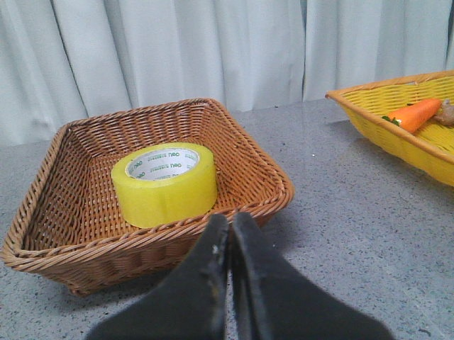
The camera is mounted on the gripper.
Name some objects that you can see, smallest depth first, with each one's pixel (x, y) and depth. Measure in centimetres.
yellow tape roll: [155, 185], 33.6 cm
yellow basket: [430, 149], 35.2 cm
brown wicker basket: [69, 228], 36.1 cm
orange carrot: [411, 117], 48.8 cm

